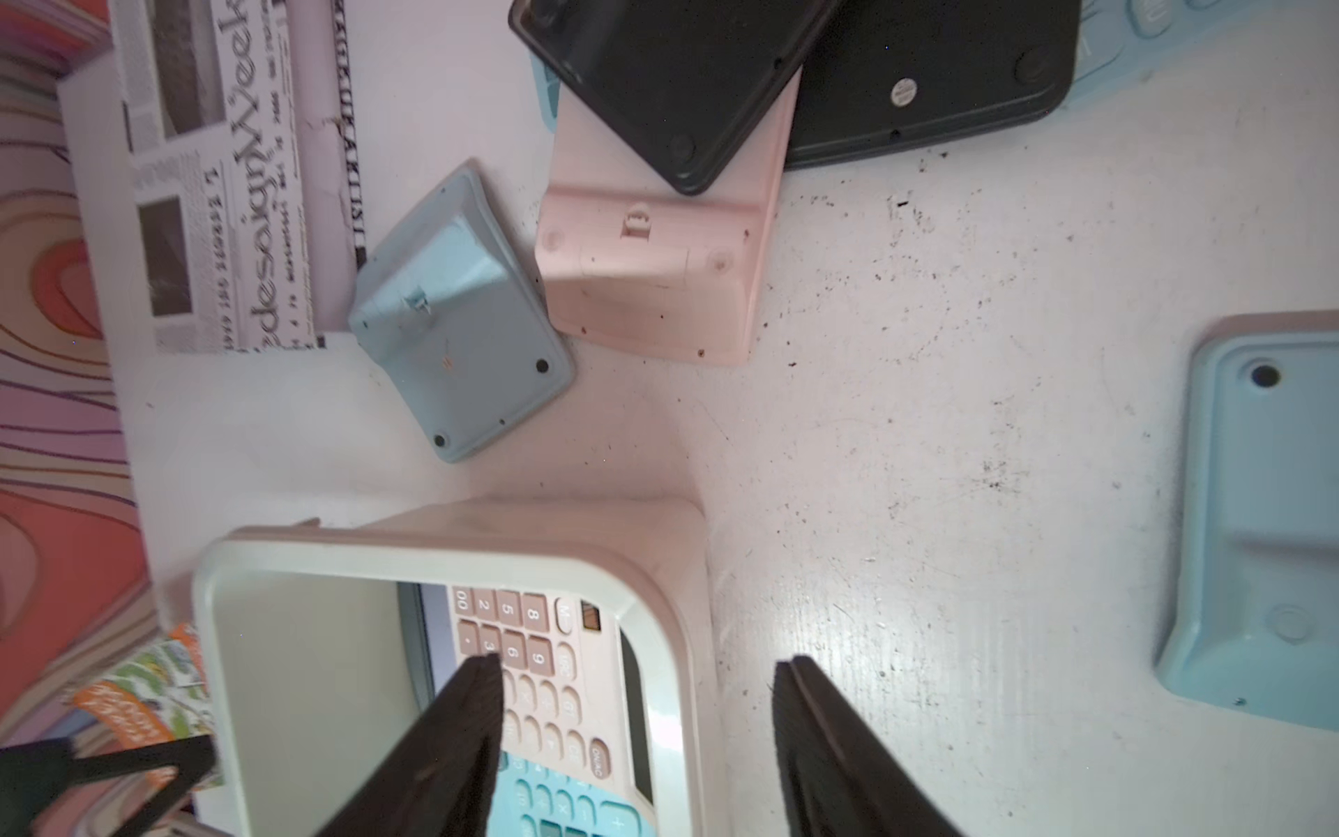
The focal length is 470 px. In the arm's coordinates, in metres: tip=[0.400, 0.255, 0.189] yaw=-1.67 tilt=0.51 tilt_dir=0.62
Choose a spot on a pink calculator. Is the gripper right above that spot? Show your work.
Pink calculator: pixel (538, 651)
Where the gripper would land: (759, 489)
Error right in the picture ≈ -0.099 m
Error up in the picture ≈ -0.072 m
Picture right, in the arm's axes = (cos(yaw), sin(yaw)) = (cos(-1.67), sin(-1.67)) = (-0.099, -0.995)
Picture up, in the arm's axes = (-sin(yaw), cos(yaw)) = (0.995, -0.099)
Move = error right × picture right + error up × picture up = -0.099 × (-0.099, -0.995) + (-0.072) × (0.995, -0.099) = (-0.062, 0.106) m
New position = tip + move = (0.400, 0.255) + (-0.062, 0.106) = (0.338, 0.361) m
Distance to move = √((-0.062)² + 0.106²) = 0.123 m
Lined up (within 0.02 m)? 0.123 ≥ 0.02, so no
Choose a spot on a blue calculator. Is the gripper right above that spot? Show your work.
Blue calculator: pixel (461, 320)
Where the gripper would land: (759, 489)
Error right in the picture ≈ -0.180 m
Error up in the picture ≈ 0.088 m
Picture right, in the arm's axes = (cos(yaw), sin(yaw)) = (cos(-1.67), sin(-1.67)) = (-0.099, -0.995)
Picture up, in the arm's axes = (-sin(yaw), cos(yaw)) = (0.995, -0.099)
Move = error right × picture right + error up × picture up = -0.180 × (-0.099, -0.995) + 0.088 × (0.995, -0.099) = (0.105, 0.170) m
New position = tip + move = (0.400, 0.255) + (0.105, 0.170) = (0.505, 0.425) m
Distance to move = √(0.105² + 0.170²) = 0.200 m
Lined up (within 0.02 m)? 0.200 ≥ 0.02, so no
